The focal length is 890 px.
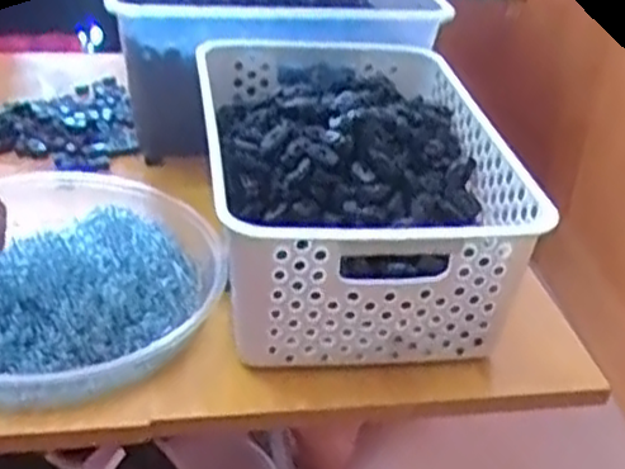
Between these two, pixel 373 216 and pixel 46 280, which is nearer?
pixel 46 280

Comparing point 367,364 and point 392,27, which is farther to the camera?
point 392,27

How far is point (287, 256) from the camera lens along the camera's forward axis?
49.6cm

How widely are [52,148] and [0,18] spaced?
0.529 meters

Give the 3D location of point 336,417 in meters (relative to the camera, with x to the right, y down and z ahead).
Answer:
(0.031, 0.232, 1.126)

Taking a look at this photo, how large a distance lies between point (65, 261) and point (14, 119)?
0.295 meters

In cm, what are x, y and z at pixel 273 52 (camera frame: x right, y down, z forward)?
(-3.1, -14.5, 71.1)

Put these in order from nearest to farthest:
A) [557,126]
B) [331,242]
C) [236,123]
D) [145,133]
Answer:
[331,242] → [236,123] → [145,133] → [557,126]

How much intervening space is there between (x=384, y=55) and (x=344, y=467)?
2.024 ft

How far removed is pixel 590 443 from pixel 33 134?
0.843 metres

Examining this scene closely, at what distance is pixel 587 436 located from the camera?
1.204 metres

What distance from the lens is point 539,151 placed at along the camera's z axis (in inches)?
66.91

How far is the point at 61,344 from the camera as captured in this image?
51.9 cm

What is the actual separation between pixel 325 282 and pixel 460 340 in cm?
11.0

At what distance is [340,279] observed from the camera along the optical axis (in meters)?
0.513

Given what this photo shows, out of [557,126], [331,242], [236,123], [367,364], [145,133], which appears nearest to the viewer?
[331,242]

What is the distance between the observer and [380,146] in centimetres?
61.4

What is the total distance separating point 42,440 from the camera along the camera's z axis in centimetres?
50.9

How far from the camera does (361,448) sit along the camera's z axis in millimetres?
1173

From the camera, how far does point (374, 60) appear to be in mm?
754

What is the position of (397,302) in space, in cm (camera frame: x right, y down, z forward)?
(5.0, 4.0, 52.9)

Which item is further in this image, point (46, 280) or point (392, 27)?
point (392, 27)

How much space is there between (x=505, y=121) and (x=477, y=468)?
73.1 centimetres
